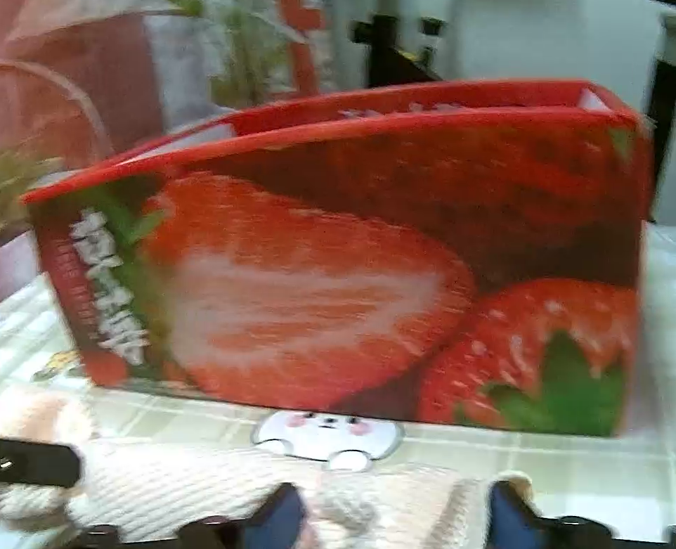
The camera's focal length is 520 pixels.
**Does pixel (455, 34) or pixel (341, 512) sit farther from the camera?**
pixel (455, 34)

**Let me know the depth of pixel (43, 114). In m, please. Number only.**
0.623

**whether pixel (24, 124) is farther from the viewer than pixel (270, 368)**
Yes.

**If I'm looking through this camera, how far away is pixel (85, 274)? In m, please. Number only.**
0.264

